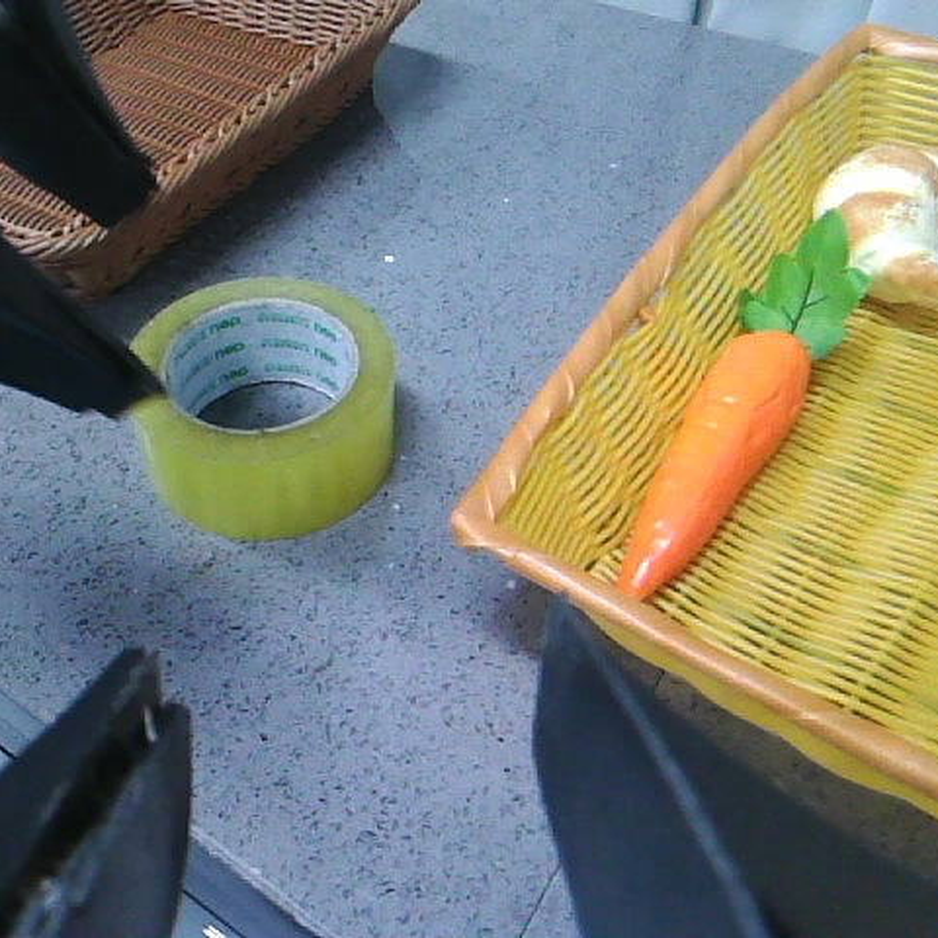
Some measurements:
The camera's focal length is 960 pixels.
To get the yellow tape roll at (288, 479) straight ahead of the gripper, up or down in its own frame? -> Down.
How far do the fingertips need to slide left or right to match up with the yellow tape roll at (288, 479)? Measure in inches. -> Left 0.9 inches.
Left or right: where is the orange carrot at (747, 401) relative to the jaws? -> Right.
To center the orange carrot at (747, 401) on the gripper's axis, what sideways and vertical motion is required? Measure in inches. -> Right 6.0 inches; down 1.7 inches.
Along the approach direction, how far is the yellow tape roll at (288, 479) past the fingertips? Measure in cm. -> 23.9 centimeters.
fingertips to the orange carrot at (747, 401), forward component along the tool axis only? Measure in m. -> 0.259 meters.
